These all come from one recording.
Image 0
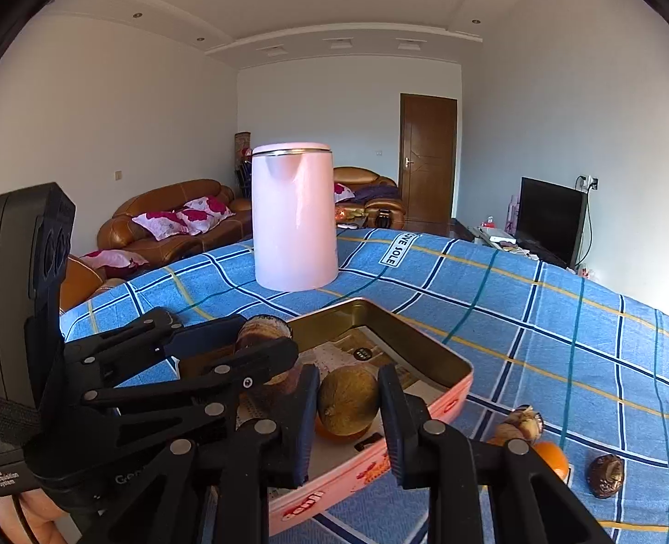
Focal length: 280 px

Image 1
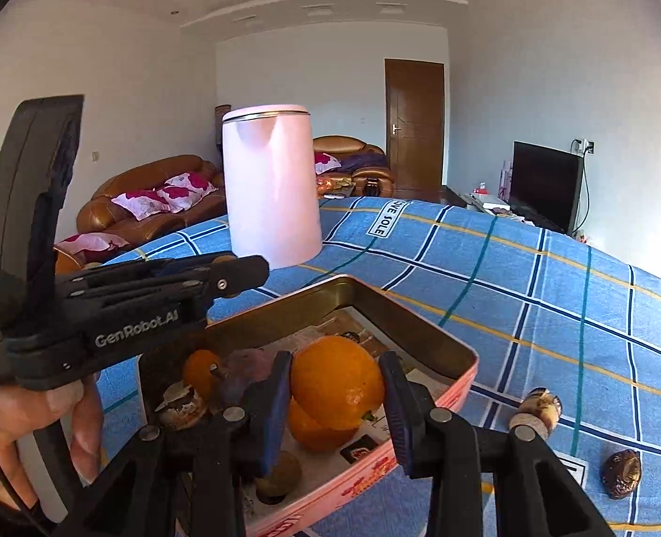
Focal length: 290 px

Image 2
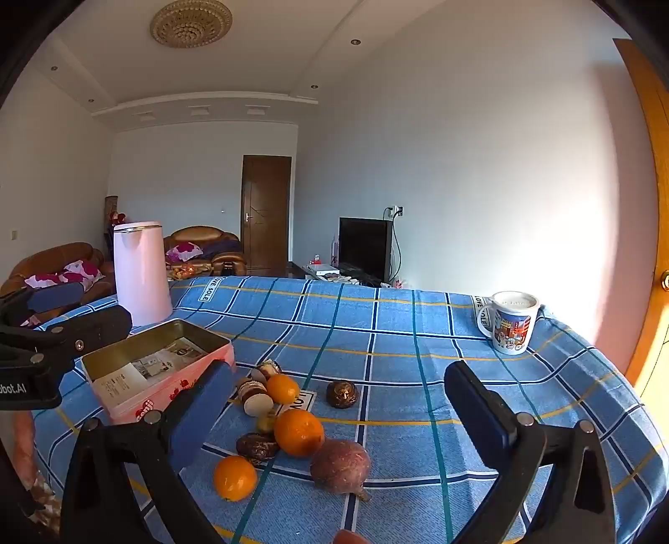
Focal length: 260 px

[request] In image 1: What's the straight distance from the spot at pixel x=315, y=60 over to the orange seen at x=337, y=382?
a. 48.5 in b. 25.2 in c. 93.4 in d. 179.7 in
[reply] d
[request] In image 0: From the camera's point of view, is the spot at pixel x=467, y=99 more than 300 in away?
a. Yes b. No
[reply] b
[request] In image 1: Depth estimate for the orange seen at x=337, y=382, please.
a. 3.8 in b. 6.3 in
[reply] a
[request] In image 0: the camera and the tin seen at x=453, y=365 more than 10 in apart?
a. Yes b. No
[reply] b
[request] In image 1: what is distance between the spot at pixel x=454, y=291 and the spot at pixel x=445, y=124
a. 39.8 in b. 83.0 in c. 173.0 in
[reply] c
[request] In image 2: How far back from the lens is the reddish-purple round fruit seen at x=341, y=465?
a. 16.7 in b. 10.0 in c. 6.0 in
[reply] c
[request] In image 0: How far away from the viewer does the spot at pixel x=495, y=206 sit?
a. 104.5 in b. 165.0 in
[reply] a
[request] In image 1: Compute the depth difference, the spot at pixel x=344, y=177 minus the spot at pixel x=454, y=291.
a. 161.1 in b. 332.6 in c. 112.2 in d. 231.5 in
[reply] c
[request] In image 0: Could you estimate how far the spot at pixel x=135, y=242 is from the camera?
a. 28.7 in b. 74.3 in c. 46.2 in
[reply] b
